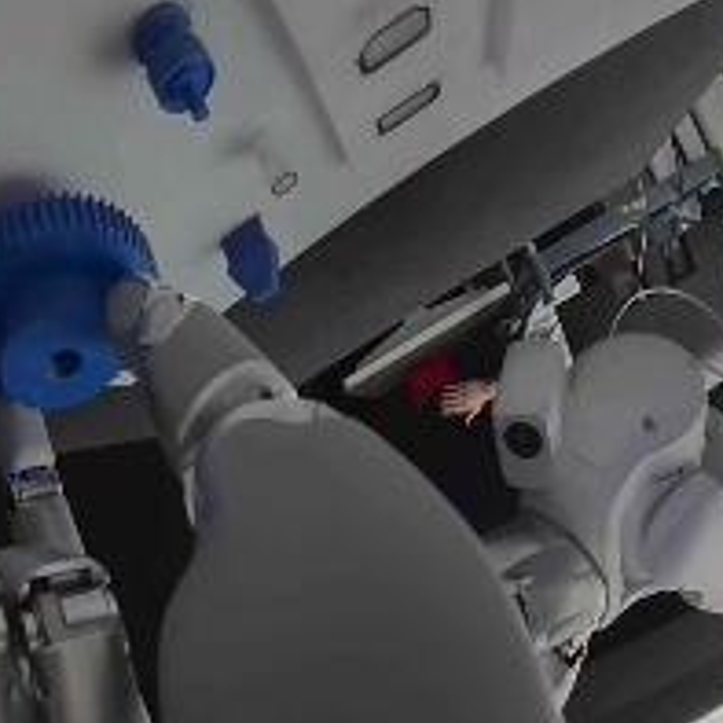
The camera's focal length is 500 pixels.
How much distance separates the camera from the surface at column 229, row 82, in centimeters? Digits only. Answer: 12.5
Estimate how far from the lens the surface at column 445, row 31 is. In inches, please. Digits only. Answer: 5.8
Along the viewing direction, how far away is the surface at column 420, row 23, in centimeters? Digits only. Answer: 13.7
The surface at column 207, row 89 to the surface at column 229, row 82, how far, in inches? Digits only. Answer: 1.2
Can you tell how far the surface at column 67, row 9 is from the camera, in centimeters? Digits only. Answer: 7.6
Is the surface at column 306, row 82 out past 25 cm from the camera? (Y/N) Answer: N
